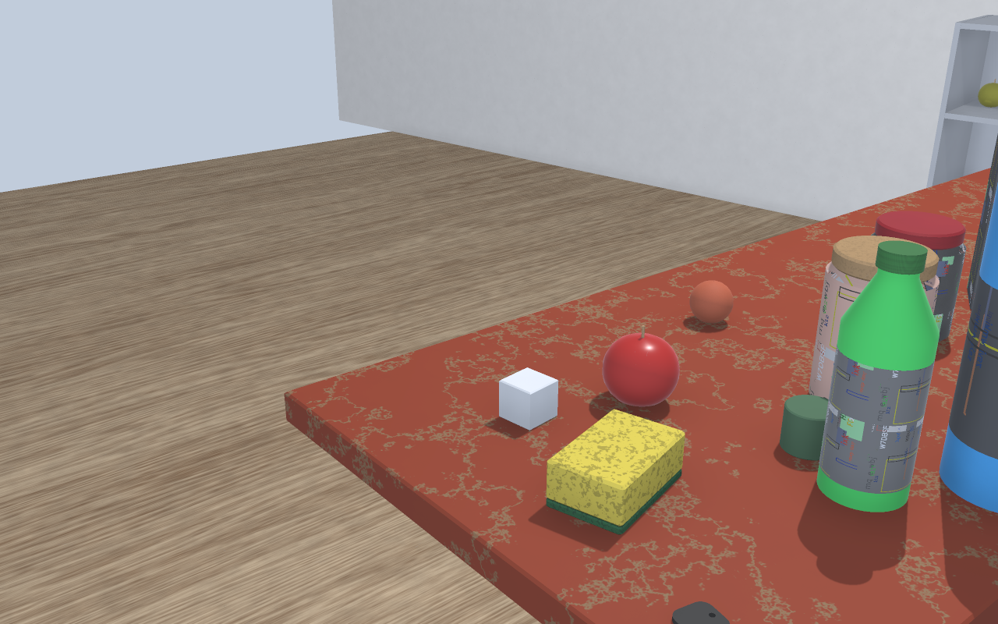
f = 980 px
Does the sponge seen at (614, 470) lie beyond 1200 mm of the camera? No.
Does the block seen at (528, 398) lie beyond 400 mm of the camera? Yes.
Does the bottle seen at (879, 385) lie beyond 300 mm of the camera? Yes.
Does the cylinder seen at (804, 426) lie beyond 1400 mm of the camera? No.
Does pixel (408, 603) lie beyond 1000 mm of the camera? Yes.
